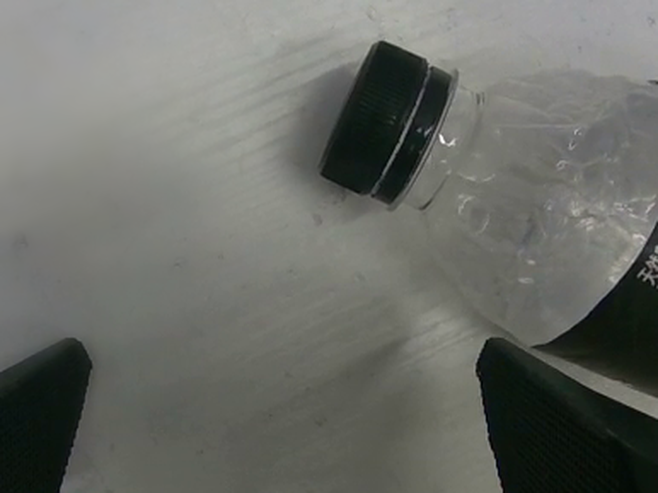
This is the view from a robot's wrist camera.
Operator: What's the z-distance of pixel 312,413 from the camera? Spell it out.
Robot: one hundred sixty-three millimetres
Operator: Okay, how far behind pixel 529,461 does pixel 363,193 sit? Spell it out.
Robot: thirty-three millimetres
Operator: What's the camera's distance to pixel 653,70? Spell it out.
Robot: one hundred eighty-two millimetres
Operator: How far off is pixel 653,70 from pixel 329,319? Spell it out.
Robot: one hundred ten millimetres
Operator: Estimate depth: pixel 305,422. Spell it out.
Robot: one hundred sixty-three millimetres
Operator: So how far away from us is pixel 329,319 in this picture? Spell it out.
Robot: one hundred sixty-three millimetres
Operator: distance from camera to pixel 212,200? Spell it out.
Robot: one hundred fifty-four millimetres
